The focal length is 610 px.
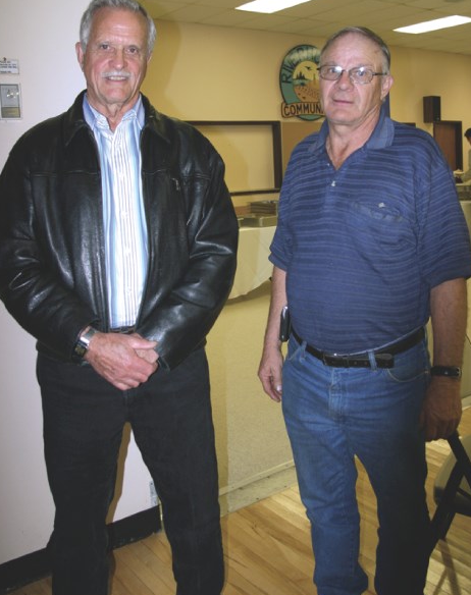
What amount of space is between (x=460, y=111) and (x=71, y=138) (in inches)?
472

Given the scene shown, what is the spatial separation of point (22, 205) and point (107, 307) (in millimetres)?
325

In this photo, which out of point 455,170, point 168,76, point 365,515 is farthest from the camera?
point 455,170

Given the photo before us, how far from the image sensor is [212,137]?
28.4 ft

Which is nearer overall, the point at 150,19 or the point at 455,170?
the point at 150,19

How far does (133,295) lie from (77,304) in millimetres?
147

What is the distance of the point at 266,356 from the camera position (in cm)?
190

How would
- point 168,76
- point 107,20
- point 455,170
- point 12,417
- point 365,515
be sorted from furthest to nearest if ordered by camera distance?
1. point 455,170
2. point 168,76
3. point 365,515
4. point 12,417
5. point 107,20

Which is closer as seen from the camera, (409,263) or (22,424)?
(409,263)

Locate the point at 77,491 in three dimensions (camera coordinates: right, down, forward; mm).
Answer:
(-413, 509, 1605)

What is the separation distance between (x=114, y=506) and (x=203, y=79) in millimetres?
7172

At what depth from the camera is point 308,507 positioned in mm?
1777

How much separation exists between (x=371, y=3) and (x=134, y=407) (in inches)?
294

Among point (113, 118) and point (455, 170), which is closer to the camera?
point (113, 118)

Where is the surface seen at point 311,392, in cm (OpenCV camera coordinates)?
(21, 26, 167)

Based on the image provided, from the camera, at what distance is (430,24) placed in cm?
917

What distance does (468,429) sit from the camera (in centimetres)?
329

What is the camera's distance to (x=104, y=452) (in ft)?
5.27

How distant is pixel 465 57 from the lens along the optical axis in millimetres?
11980

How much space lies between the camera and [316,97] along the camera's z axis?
32.1 feet

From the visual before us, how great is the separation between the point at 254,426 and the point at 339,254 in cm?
218

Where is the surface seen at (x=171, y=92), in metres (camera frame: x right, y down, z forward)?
(-0.85, -2.73, 8.14)

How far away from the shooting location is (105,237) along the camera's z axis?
153 cm
